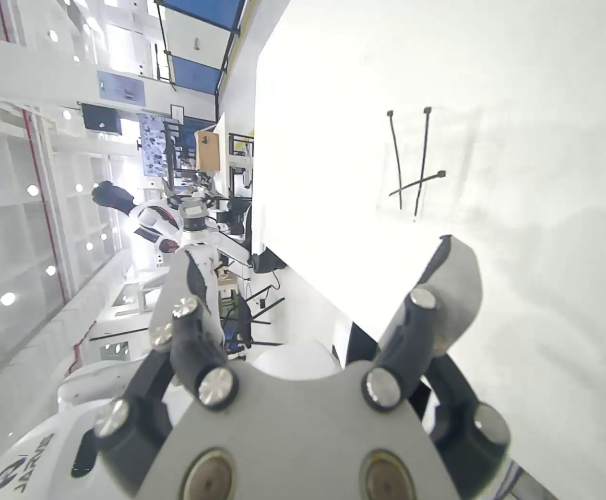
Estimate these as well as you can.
[request] Find the distance between the spot at (326, 322) and the spot at (514, 374).
a. 0.521 metres b. 1.637 metres c. 0.924 metres
[reply] b. 1.637 metres
[request] The spot at (438, 286) or the spot at (537, 107), which one's closer?
a. the spot at (438, 286) b. the spot at (537, 107)
[reply] a. the spot at (438, 286)
[request] What's the distance from my viewpoint to the spot at (85, 246)?
a. 1.012 metres b. 2.159 metres c. 4.603 metres
[reply] c. 4.603 metres
[request] Which object lies further away from the lens, the spot at (514, 374) or the spot at (326, 322)?
a. the spot at (326, 322) b. the spot at (514, 374)
[reply] a. the spot at (326, 322)
[request] Say which is more distant from the camera: the spot at (494, 92) or the spot at (90, 447).
a. the spot at (90, 447) b. the spot at (494, 92)
[reply] a. the spot at (90, 447)
[request] Checking: how far is the spot at (494, 92) from the spot at (90, 447)?
a. 0.663 metres b. 0.439 metres c. 1.001 metres
[reply] a. 0.663 metres
[request] What is the direct line distance between the spot at (85, 246) and the spot at (537, 107)?
a. 13.593 metres b. 6.289 metres c. 2.910 metres d. 1.346 metres
[reply] b. 6.289 metres
